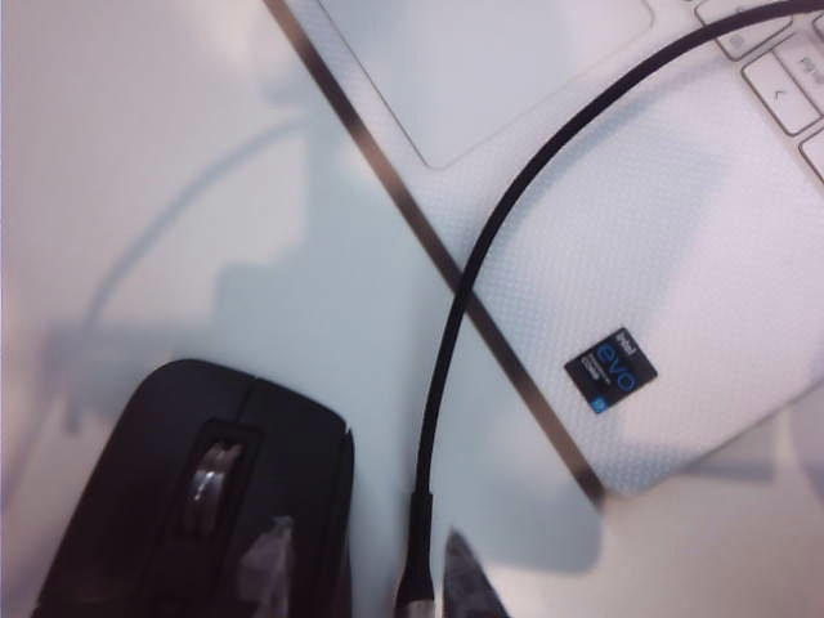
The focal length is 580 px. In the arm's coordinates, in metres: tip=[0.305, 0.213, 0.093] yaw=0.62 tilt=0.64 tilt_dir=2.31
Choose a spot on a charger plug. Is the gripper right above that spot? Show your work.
Charger plug: at (416, 585)
Spot straight below the gripper: (404, 473)
Offset right in the image ≈ 0.004 m
Offset up in the image ≈ -0.024 m
Image right, in the arm's axes = (cos(yaw), sin(yaw)) = (cos(0.62), sin(0.62)) = (0.814, 0.581)
Image up, in the arm's axes = (-sin(yaw), cos(yaw)) = (-0.581, 0.814)
Move = offset right × image right + offset up × image up = 0.004 × (0.814, 0.581) + (-0.024) × (-0.581, 0.814) = (0.017, -0.017) m
Target = tip + move = (0.305, 0.213) + (0.017, -0.017) = (0.322, 0.196) m
Length of the move = √(0.017² + (-0.017)²) = 0.024 m
Lined up (within 0.02 m)? 0.024 ≥ 0.02, so no
